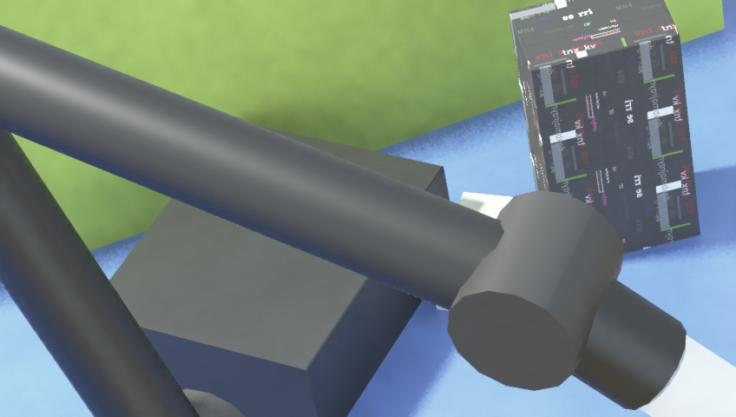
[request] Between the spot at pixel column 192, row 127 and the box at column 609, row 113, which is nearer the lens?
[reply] the spot at pixel column 192, row 127
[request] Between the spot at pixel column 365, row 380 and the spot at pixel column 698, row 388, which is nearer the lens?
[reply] the spot at pixel column 698, row 388
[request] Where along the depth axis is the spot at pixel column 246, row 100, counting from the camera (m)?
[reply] 1.82 m
